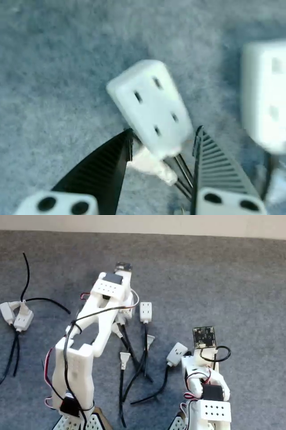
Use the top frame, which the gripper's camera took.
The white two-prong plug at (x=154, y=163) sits 137 millimeters from the camera.
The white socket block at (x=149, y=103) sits 120 millimeters from the camera.
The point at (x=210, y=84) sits 130 millimeters from the camera.
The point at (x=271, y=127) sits 116 millimeters from the camera.
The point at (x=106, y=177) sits 93 millimeters from the camera.
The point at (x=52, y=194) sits 76 millimeters from the camera.
